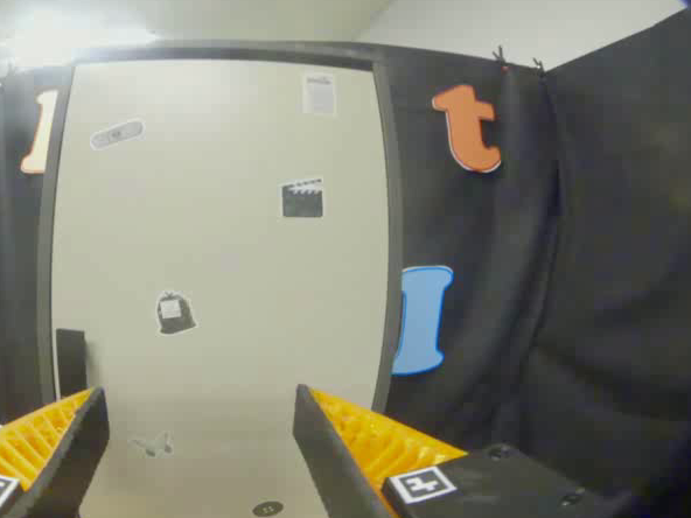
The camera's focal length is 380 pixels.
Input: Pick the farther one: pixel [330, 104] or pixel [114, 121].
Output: pixel [330, 104]
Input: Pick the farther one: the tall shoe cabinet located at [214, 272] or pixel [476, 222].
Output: pixel [476, 222]
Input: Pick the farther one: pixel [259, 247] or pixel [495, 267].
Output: pixel [495, 267]
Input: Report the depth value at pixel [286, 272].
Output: 13.6 in
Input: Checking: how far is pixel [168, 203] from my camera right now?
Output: 12.5 in
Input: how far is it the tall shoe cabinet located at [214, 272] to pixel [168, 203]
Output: 3.3 in
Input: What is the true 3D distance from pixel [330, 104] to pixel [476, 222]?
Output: 26.3 in
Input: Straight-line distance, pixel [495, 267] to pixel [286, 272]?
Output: 29.1 in
